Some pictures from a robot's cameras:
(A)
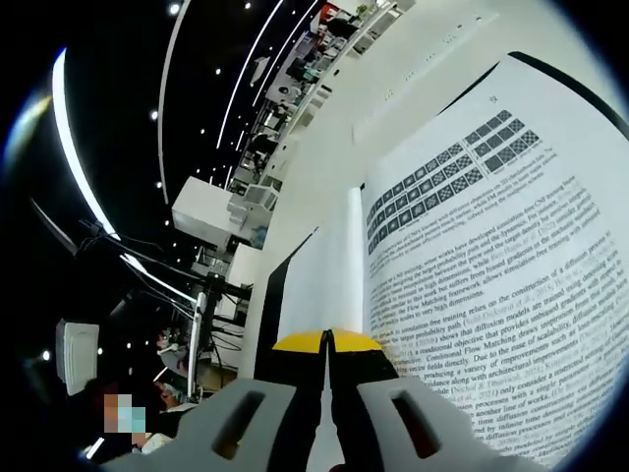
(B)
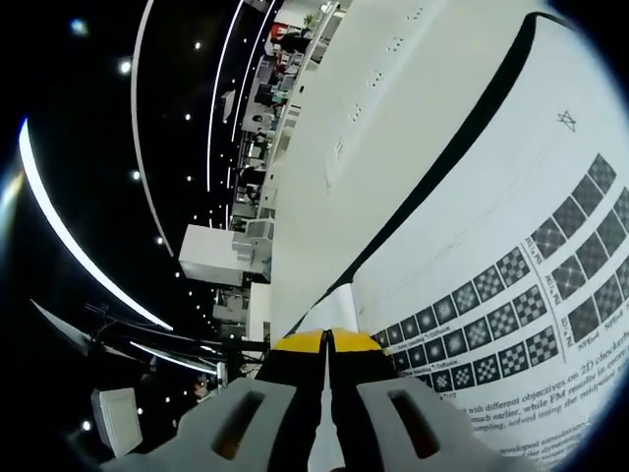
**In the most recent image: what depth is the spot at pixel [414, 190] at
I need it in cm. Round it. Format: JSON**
{"estimate_cm": 10}

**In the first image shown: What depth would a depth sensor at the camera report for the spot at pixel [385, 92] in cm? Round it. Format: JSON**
{"estimate_cm": 23}

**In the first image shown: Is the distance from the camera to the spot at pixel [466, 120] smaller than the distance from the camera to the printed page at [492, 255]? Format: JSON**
{"estimate": false}

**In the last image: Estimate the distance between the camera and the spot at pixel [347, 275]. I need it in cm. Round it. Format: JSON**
{"estimate_cm": 15}

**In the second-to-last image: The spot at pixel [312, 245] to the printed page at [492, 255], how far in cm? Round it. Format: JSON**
{"estimate_cm": 21}

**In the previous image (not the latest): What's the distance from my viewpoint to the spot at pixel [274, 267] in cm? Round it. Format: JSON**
{"estimate_cm": 40}

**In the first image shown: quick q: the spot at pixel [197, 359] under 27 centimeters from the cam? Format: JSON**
{"estimate": false}

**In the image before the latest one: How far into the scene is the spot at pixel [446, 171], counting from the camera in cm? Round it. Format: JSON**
{"estimate_cm": 10}

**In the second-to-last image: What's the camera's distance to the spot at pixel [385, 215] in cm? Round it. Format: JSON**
{"estimate_cm": 13}

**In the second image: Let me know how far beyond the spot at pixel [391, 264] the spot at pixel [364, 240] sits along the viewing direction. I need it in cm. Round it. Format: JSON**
{"estimate_cm": 5}

